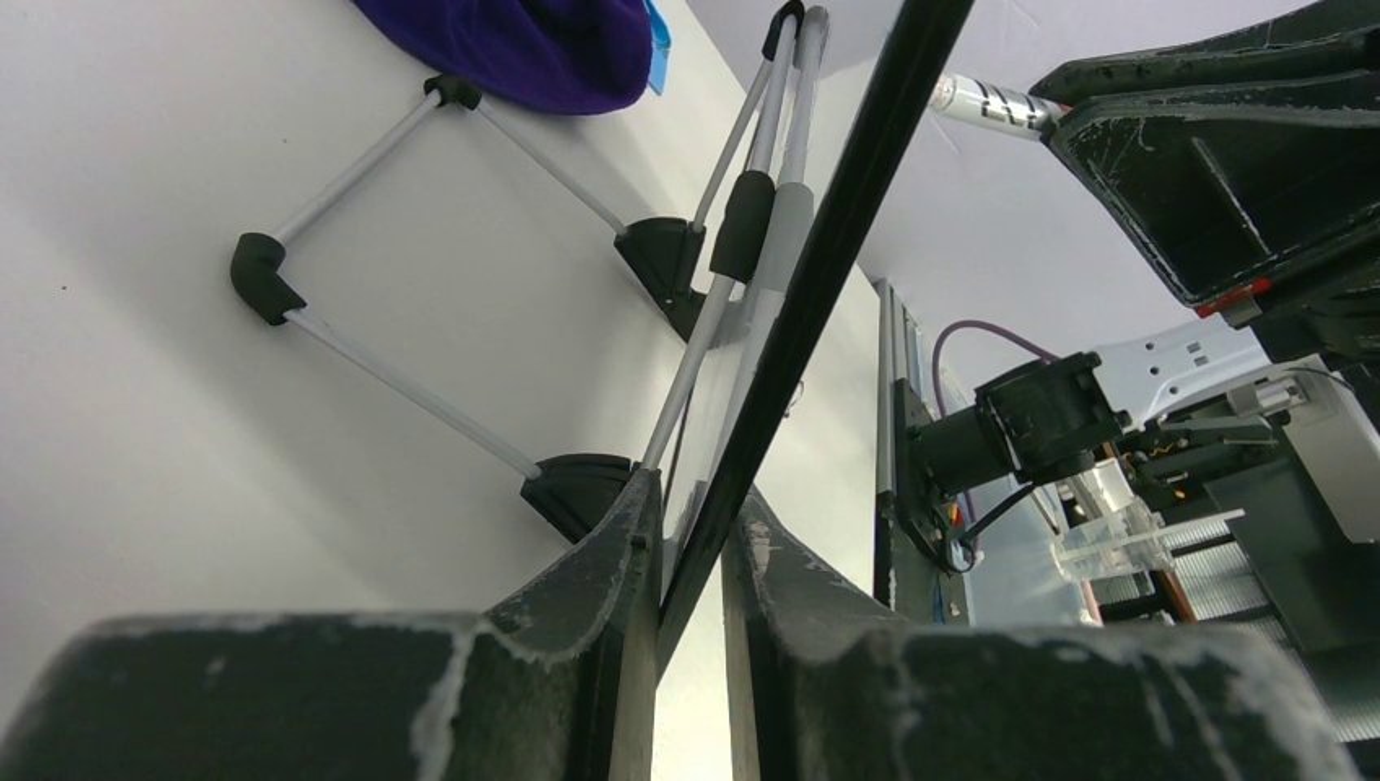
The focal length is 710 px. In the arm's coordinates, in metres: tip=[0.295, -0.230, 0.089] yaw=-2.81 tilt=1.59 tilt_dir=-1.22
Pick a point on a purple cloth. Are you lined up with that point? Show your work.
Purple cloth: at (554, 52)
Going straight down, the gripper lands at: (451, 603)
Gap right in the image ≈ -0.025 m (measured in the arm's xy plane; from this camera angle, the point appears right of the landing spot)
Gap up in the image ≈ 0.279 m
Image right, in the arm's axes = (cos(yaw), sin(yaw)) = (cos(-2.81), sin(-2.81)) = (-0.946, -0.326)
Image up, in the arm's axes = (-sin(yaw), cos(yaw)) = (0.326, -0.946)
Move = gap right × image right + gap up × image up = -0.025 × (-0.946, -0.326) + 0.279 × (0.326, -0.946) = (0.115, -0.256) m
Goal = tip + move = (0.295, -0.230) + (0.115, -0.256) = (0.410, -0.486) m
Length of the move = √(0.115² + (-0.256)²) = 0.281 m
Lined up (within 0.02 m)? 0.281 ≥ 0.02, so no
